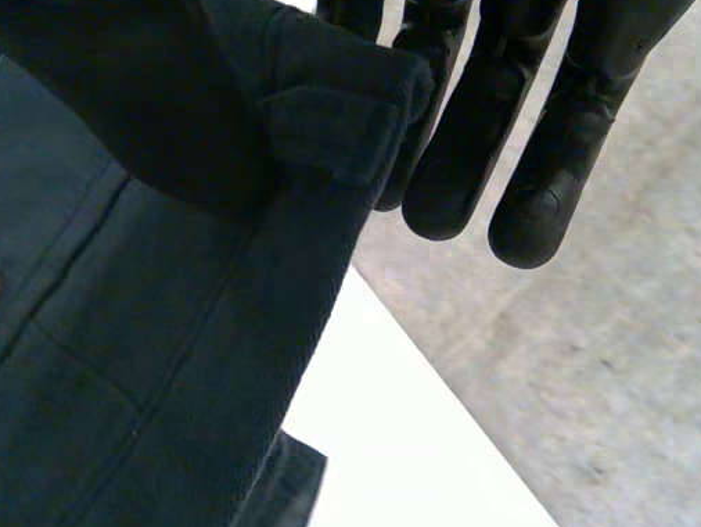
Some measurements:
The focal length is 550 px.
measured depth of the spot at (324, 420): 475 millimetres
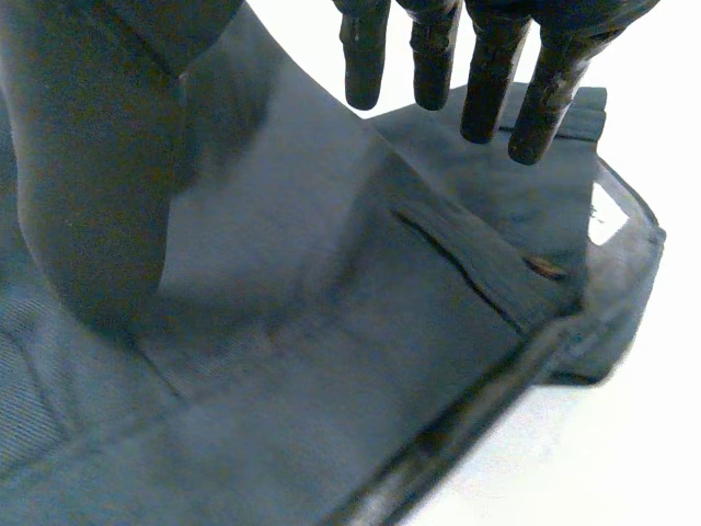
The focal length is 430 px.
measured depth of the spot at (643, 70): 415 millimetres
